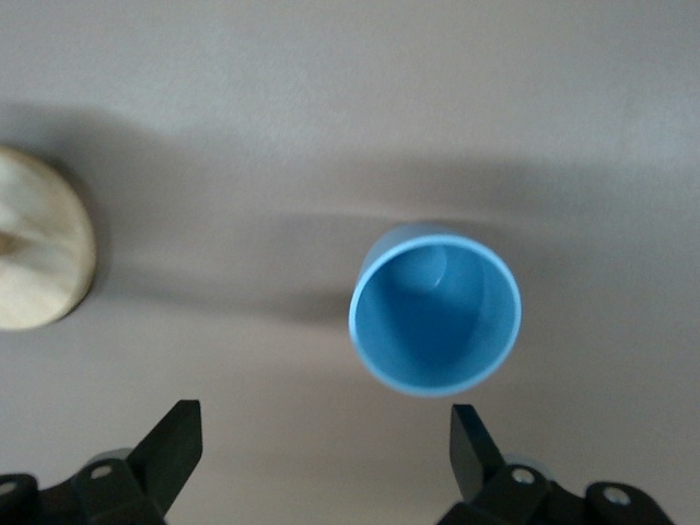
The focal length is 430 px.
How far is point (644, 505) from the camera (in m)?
0.094
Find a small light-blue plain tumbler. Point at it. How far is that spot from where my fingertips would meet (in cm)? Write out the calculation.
Where the fingertips would meet: at (326, 427), depth ≈ 16.4 cm
Small light-blue plain tumbler: at (435, 306), depth ≈ 28.5 cm
Forward = object depth − fingertip depth = 28.5 − 16.4 = 12.1 cm
Right of the fingertips ≈ 6.6 cm
Down from the fingertips ≈ -3.6 cm
Straight-line distance = √(forward² + right² + down²) = √(12.1² + 6.6² + (-3.6)²) = 14.2 cm
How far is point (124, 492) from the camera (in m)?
0.099
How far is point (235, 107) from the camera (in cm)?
27.2
